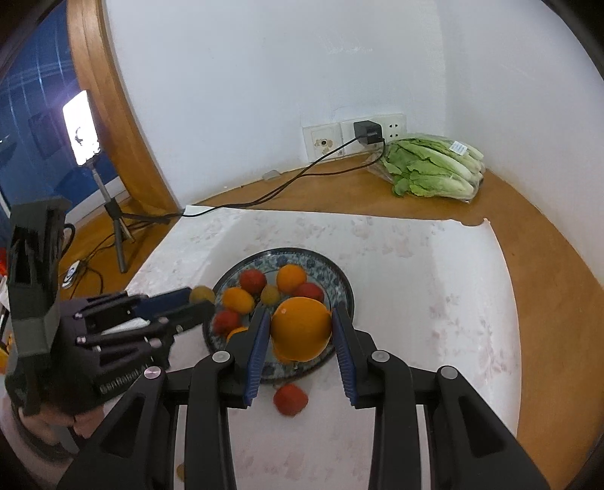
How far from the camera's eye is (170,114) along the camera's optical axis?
0.358 meters

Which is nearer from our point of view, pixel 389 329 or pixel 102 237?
pixel 389 329

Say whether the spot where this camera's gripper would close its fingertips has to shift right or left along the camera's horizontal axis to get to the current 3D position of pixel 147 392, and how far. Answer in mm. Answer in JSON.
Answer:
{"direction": "left", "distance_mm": 52}

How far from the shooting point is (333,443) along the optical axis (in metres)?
0.156

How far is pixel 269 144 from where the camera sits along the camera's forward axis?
1.545 ft

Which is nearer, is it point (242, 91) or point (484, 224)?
point (484, 224)

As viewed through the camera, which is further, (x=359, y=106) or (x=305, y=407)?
(x=359, y=106)

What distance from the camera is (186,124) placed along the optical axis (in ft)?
1.270

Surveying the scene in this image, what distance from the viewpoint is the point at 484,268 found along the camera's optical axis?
9.29 inches

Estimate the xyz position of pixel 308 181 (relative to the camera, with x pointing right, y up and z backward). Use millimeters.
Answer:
(14, 152, -471)

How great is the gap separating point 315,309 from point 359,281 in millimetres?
171

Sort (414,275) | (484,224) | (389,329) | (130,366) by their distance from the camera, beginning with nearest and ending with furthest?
(130,366), (389,329), (414,275), (484,224)

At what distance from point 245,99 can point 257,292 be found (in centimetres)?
38.5

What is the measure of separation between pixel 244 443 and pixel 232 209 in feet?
1.316

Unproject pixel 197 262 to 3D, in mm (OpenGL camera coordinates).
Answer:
(-170, -14, -353)

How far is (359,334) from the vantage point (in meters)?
0.095

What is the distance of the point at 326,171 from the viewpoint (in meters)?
0.487

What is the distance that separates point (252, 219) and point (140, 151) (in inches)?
11.83

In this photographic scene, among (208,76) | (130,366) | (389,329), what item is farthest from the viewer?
(208,76)

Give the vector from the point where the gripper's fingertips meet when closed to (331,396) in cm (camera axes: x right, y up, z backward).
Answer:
(2.6, -9.8, -6.0)

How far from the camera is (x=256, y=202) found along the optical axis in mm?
444

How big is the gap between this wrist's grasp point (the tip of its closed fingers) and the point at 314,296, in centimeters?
10.9

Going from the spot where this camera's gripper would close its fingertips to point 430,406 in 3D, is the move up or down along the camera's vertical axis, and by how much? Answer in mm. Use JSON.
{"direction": "down", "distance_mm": 18}

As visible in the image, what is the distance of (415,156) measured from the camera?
0.376 m

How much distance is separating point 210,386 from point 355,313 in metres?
0.206

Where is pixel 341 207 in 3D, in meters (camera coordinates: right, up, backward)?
(0.068, 0.079, -0.391)

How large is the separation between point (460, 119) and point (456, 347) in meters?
0.577
